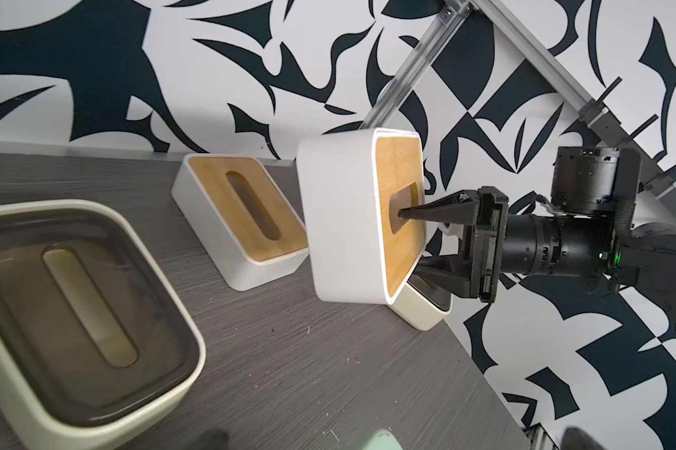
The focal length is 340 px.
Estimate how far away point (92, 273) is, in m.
0.293
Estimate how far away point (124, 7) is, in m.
0.371
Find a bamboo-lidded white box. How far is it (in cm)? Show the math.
Position in the image: (240, 214)
Edge pixels: (199, 239), (278, 189)
Apparent size = √((278 - 199)² + (239 - 189)²) = 93 px
Real size ≈ 13.3 cm
Distance from the camera = focal length × real size / apparent size = 340 × 13.3 / 93 = 48.6 cm
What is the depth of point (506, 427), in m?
0.676
